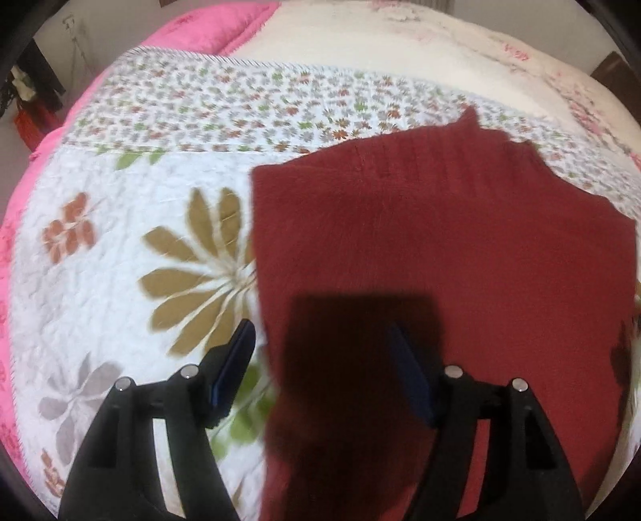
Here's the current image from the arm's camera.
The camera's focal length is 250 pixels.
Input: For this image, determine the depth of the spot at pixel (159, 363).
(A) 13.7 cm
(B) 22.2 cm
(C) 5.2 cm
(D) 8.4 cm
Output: A
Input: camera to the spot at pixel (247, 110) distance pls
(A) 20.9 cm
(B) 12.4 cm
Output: A
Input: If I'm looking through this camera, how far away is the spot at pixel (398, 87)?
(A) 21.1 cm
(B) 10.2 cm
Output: A
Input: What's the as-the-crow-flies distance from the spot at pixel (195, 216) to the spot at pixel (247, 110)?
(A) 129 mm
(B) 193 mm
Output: A
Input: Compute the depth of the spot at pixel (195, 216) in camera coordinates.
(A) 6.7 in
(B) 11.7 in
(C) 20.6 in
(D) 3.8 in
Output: A
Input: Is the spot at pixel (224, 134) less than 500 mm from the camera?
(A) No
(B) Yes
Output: B
